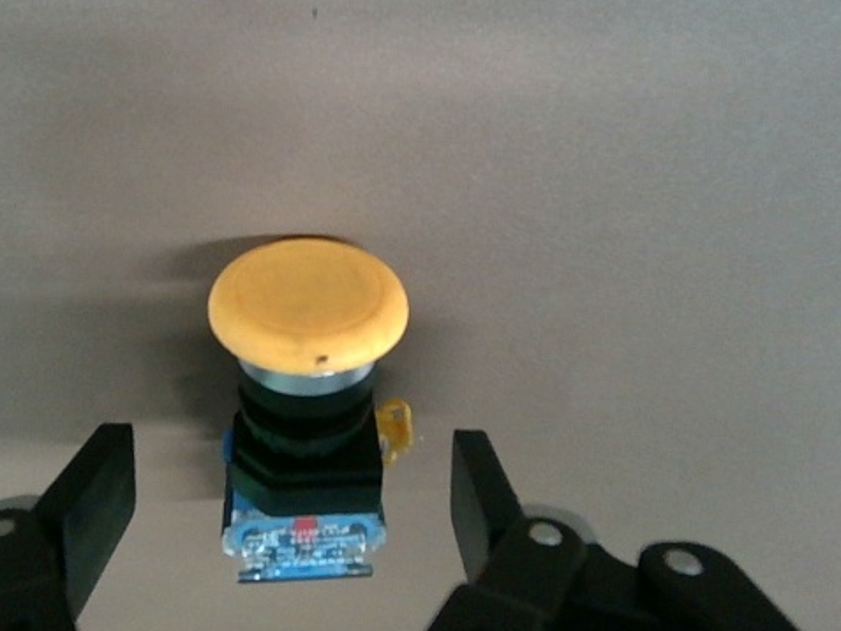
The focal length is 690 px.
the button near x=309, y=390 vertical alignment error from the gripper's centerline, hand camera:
Up by 1.3 in.
